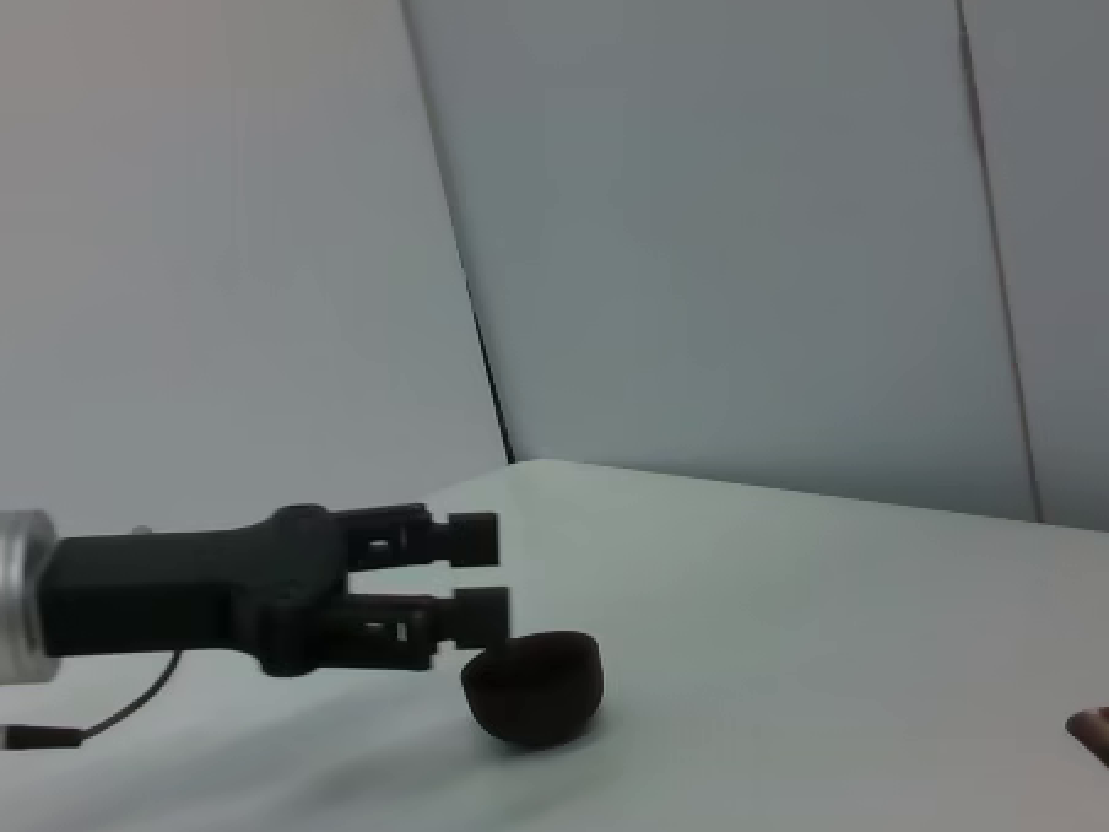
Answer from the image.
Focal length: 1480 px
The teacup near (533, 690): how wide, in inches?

1.8

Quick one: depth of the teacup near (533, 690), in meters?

0.510

